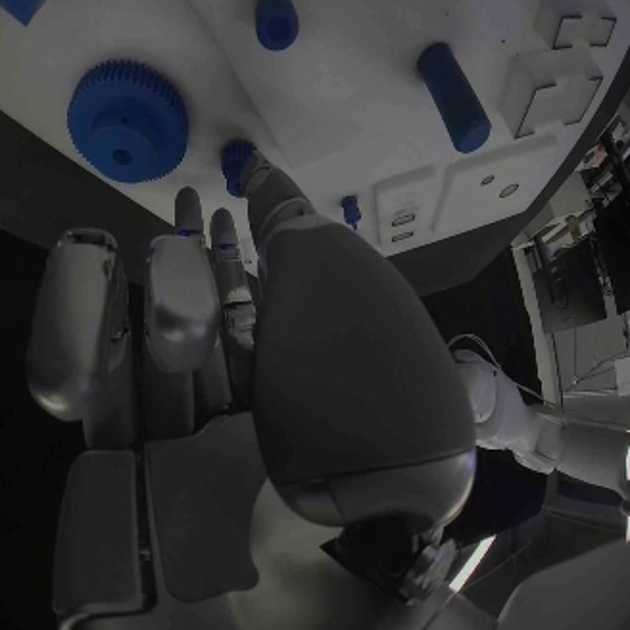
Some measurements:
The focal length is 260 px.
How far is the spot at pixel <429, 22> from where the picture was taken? The camera is separated from the spot at pixel <429, 22> by 6.8 cm.
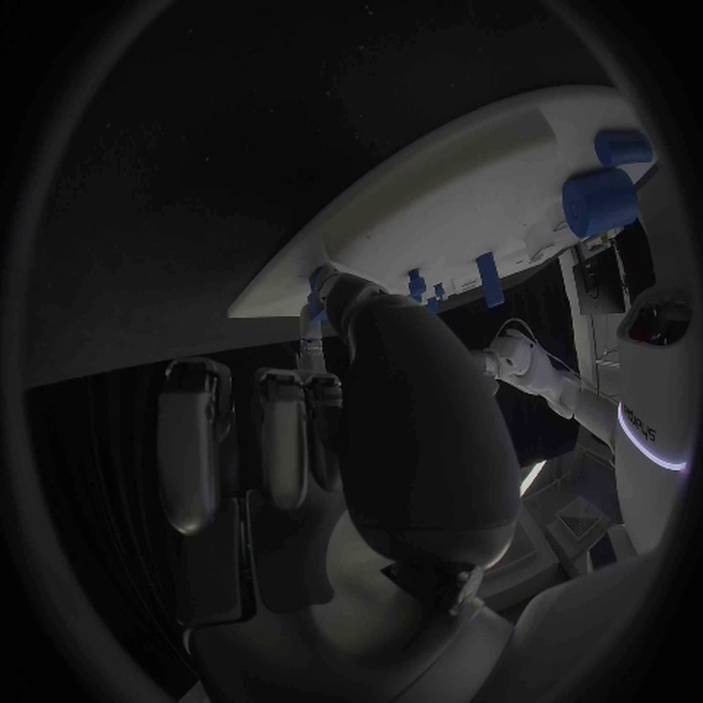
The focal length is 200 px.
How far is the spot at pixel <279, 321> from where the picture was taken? The camera is separated from the spot at pixel <279, 321> by 23.5 cm.
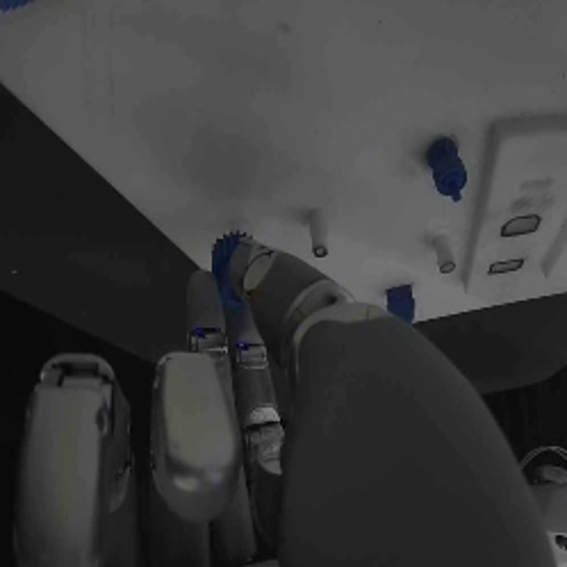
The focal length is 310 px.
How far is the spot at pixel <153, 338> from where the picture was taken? The camera is separated from the spot at pixel <153, 338> by 26.1 cm.
